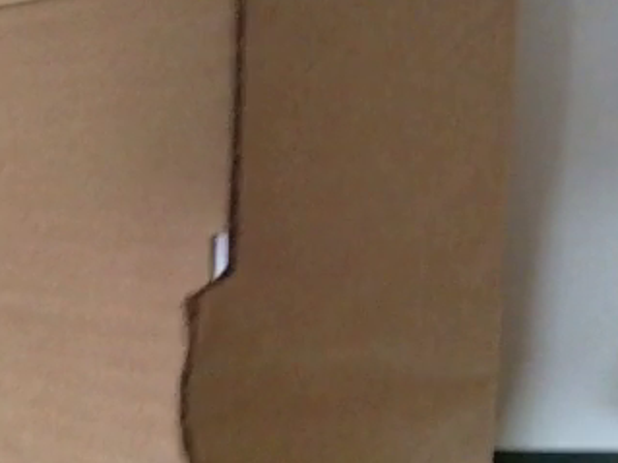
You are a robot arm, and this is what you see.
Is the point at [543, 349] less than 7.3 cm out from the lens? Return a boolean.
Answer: false
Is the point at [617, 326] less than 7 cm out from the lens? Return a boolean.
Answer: false
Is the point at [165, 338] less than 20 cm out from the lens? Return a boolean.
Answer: true
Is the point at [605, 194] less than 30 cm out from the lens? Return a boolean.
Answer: true
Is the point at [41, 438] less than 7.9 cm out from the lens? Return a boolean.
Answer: false
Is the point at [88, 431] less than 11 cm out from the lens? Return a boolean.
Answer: false
